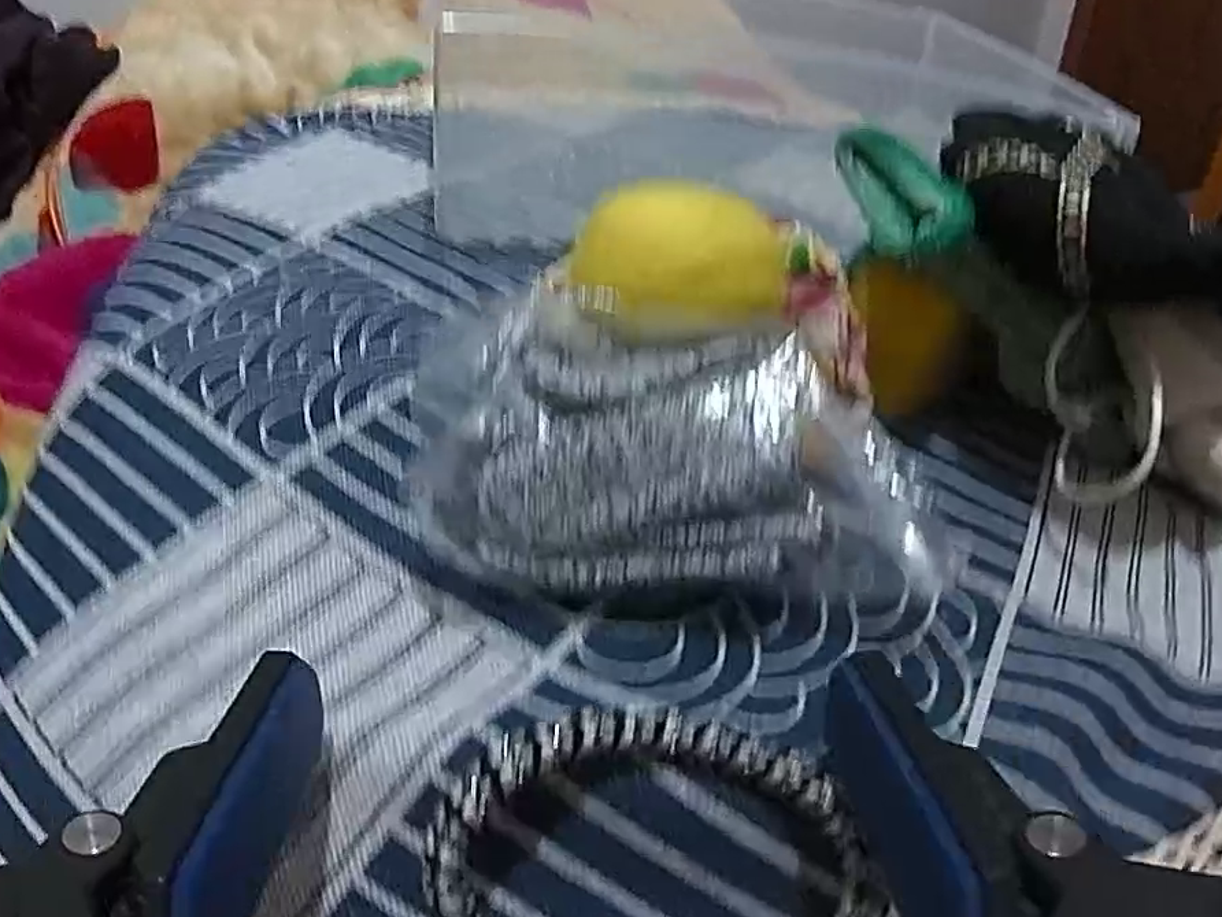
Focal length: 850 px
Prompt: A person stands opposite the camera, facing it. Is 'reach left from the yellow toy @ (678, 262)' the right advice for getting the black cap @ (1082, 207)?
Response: yes

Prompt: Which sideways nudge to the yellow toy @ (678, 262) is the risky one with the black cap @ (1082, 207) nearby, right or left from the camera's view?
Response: right

